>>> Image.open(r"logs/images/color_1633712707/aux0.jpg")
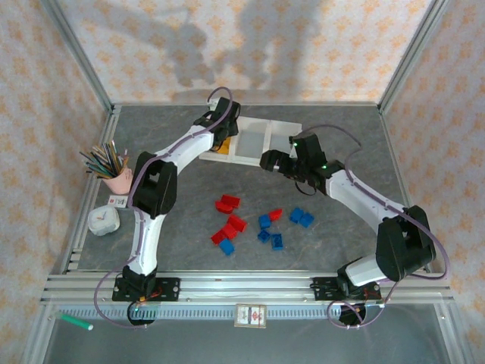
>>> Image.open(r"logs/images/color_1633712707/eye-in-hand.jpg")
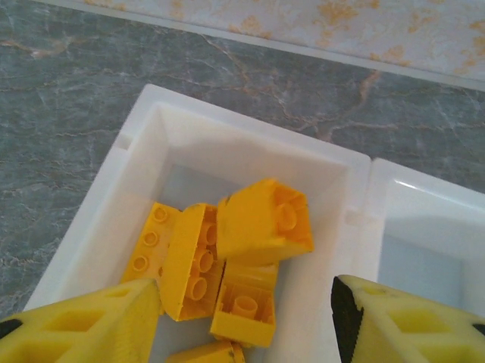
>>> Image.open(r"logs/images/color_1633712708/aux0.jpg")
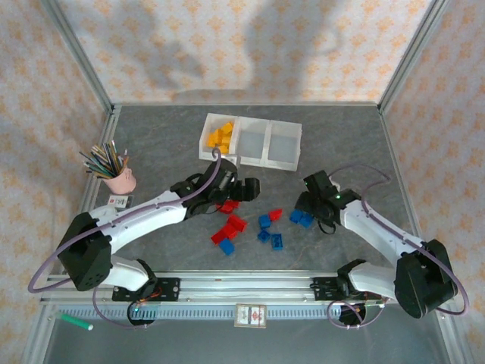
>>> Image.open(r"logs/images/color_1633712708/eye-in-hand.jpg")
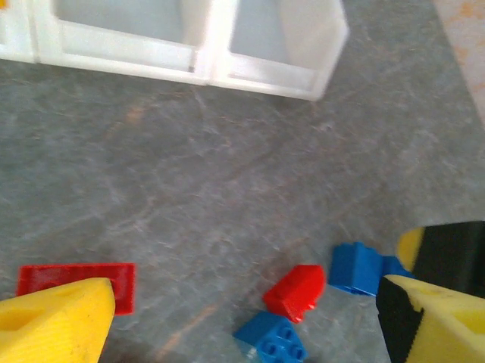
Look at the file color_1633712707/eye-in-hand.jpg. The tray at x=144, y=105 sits 0.15 metres from the camera.
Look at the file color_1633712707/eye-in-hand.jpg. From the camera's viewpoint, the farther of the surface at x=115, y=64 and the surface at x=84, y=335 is the surface at x=115, y=64.
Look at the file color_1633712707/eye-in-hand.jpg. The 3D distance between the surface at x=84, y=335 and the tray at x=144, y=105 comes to 0.11 metres.
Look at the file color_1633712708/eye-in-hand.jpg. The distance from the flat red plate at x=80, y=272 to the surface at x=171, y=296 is 0.07 metres.
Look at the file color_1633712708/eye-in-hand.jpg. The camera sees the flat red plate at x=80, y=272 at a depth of 0.18 metres.
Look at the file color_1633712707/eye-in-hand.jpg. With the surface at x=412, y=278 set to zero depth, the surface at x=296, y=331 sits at -0.07 metres.
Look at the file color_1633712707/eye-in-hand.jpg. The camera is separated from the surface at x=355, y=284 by 0.08 metres.
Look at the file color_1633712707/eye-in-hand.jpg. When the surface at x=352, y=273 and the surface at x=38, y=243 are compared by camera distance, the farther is the surface at x=38, y=243.
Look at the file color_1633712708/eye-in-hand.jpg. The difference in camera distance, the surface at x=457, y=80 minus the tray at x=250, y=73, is 0.24 metres.
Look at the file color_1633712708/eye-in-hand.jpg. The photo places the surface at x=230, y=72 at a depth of 0.25 metres.
